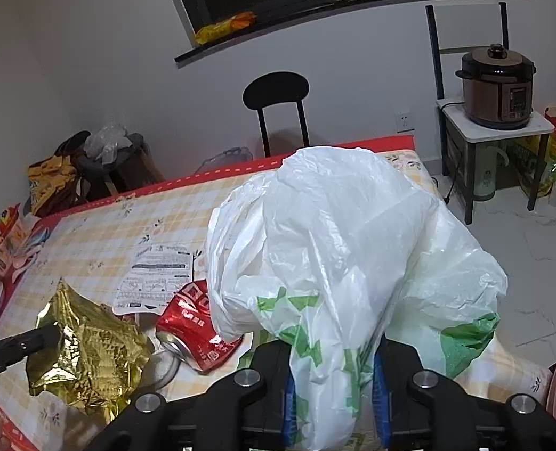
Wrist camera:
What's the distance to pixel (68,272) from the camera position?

0.647 meters

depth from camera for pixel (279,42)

1.185 meters

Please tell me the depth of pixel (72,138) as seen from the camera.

1.341 meters

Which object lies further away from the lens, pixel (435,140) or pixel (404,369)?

Pixel (435,140)

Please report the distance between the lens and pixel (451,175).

1.427 meters

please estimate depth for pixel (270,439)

0.062 meters

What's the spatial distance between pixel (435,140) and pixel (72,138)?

1.765 meters

